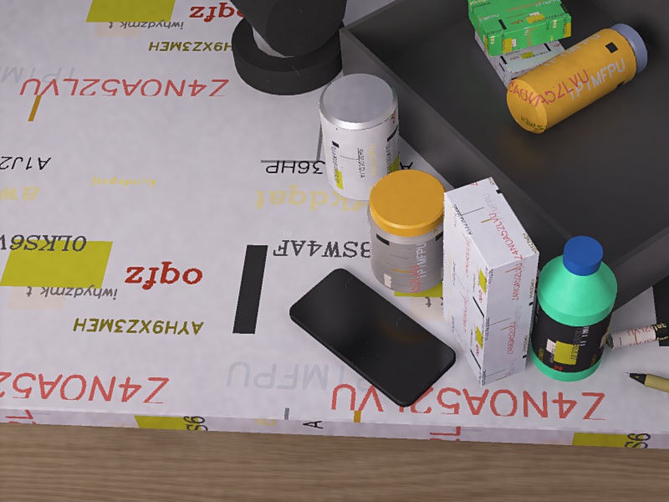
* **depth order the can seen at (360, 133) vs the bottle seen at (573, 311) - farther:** the can
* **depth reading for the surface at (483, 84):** 118.4 centimeters
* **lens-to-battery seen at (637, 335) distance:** 96.6 centimeters
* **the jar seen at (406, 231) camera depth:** 95.2 centimeters
